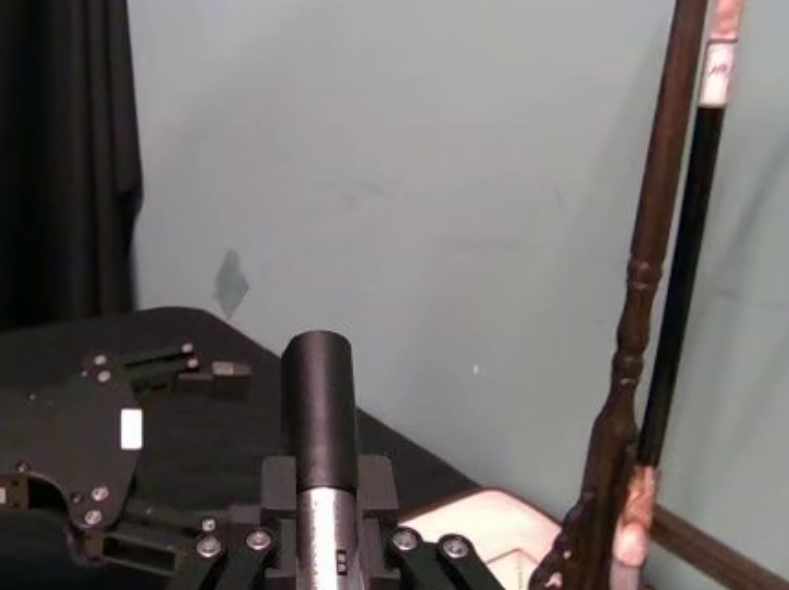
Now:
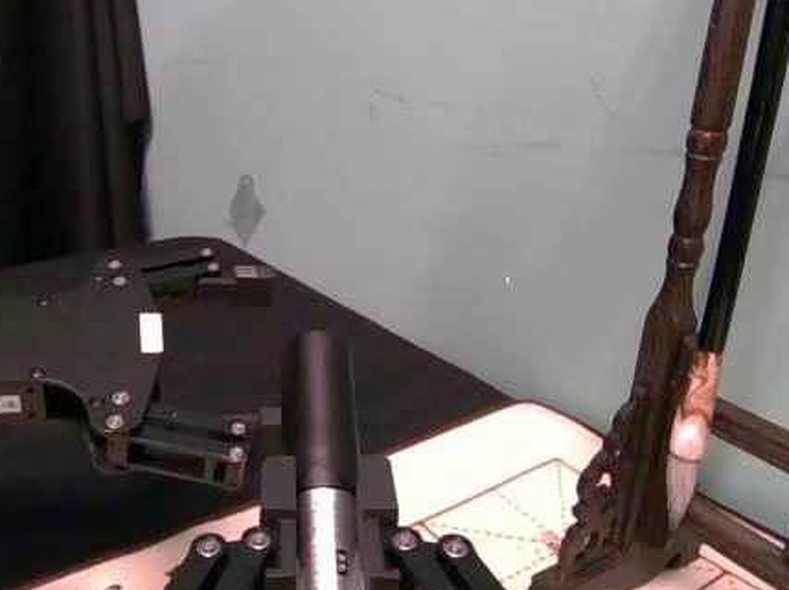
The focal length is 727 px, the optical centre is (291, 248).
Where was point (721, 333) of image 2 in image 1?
[657, 447]
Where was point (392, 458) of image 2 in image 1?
hidden
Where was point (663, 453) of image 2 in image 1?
[607, 556]
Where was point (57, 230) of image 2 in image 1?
[45, 294]
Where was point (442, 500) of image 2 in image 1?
hidden
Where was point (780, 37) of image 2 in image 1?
[700, 191]
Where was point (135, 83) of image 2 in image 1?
[128, 155]
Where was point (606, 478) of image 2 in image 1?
[556, 578]
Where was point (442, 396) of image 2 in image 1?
[414, 481]
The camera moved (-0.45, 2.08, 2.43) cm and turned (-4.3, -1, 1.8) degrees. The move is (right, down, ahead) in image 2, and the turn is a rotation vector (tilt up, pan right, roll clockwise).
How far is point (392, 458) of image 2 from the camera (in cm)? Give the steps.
Match in image 1: hidden, so can't triangulate
Depth by eye ≈ 40.8 cm
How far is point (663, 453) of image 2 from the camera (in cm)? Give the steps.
Match in image 1: (607, 556)
Lens distortion: small
Without the rotation = (607, 556) rotated by (4.3, 1, -1.8) degrees = (622, 486)
Parallax in x = 622 - 663 = -41 px
Pixels from centre = 622 - 291 = 331 px
Depth = (focal length * move right - pixels from centre * move ahead) / parallax = (727 * (-0.45) - 331 * 2.43) / (-41) = (-327.15 - 804.33) / (-41) = -1131.48 / (-41) = 27.6 cm
